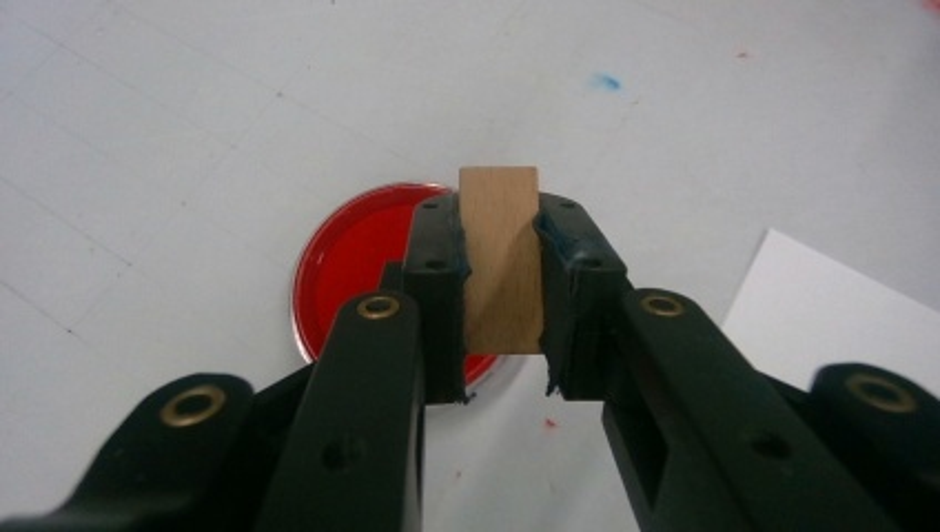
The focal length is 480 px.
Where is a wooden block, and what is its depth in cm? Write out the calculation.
Position in the image: (497, 189)
Endpoints: (497, 166), (504, 352)
Size in the image = √((504 − 497)² + (352 − 166)²) = 186 px
Physical size ≈ 3.9 cm
Distance from the camera = focal length × physical size ÷ size in the image = 480 × 3.9 ÷ 186 = 10.1 cm
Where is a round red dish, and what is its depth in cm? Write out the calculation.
Position in the image: (360, 238)
Endpoints: (293, 322), (409, 185)
Size in the image = √((409 − 293)² + (322 − 185)²) = 180 px
Physical size ≈ 6.1 cm
Distance from the camera = focal length × physical size ÷ size in the image = 480 × 6.1 ÷ 180 = 16.3 cm
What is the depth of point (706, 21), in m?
0.209
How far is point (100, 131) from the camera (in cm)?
20.0
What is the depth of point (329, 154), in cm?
19.3
